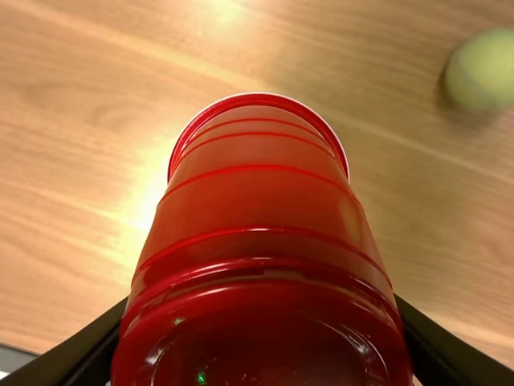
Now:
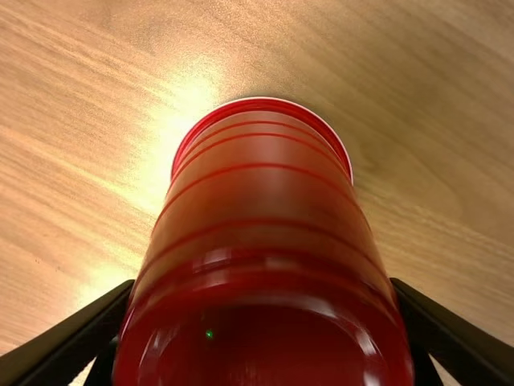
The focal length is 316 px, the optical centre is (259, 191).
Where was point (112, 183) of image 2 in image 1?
[105, 211]
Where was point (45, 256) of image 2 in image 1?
[66, 267]
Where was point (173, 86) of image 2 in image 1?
[134, 150]
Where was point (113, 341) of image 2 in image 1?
on the gripper
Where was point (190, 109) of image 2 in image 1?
[146, 161]
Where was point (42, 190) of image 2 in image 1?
[63, 223]
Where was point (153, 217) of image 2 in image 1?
[133, 228]
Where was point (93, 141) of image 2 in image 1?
[93, 187]
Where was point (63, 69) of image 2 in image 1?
[73, 150]
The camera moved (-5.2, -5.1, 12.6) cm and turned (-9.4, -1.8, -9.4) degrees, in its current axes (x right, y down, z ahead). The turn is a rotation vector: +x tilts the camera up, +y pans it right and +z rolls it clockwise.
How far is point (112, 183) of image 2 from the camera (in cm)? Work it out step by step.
Match in image 1: (105, 211)
Lens distortion: small
Without the rotation = (105, 211) rotated by (9.4, 1.8, 9.4) degrees = (119, 135)
Shift in y = 135 − 183 = -48 px
Pixels from centre = 135 − 191 = -56 px
Depth = (focal length × move down − pixels from centre × move ahead) / shift = (316 × (-5.1) − (-56) × 12.6) / (-48) = (-1611.6 − (-705.6)) / (-48) = -906 / (-48) = 18.9 cm
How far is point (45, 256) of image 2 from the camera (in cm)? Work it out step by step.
Match in image 1: (66, 267)
Lens distortion: small
Without the rotation = (66, 267) rotated by (9.4, 1.8, 9.4) degrees = (77, 183)
Shift in y = 183 − 256 = -73 px
Pixels from centre = 183 − 191 = -8 px
Depth = (focal length × move down − pixels from centre × move ahead) / shift = (316 × (-5.1) − (-8) × 12.6) / (-73) = (-1611.6 − (-100.8)) / (-73) = -1510.8 / (-73) = 20.7 cm
